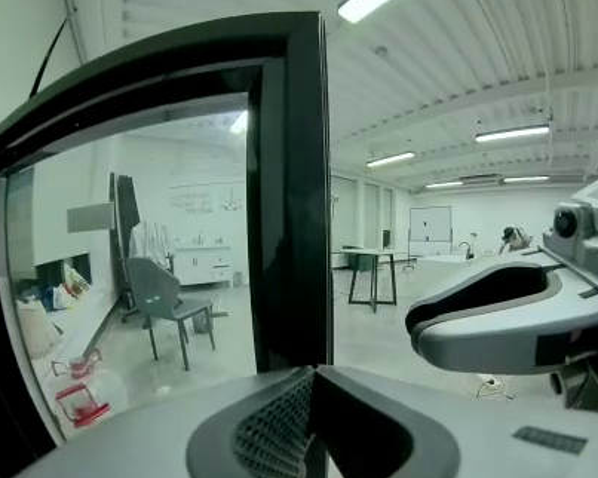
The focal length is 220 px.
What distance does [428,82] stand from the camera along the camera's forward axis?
2514mm

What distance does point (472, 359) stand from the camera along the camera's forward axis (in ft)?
0.26

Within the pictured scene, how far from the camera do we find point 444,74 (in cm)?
229.0

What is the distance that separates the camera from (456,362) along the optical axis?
8.3 centimetres

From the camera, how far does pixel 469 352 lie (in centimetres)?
8.0

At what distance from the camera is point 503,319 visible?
77mm

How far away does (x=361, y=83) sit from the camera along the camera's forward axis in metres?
2.76

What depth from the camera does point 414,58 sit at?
2115 millimetres

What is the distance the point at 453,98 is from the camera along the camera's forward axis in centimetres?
274.9
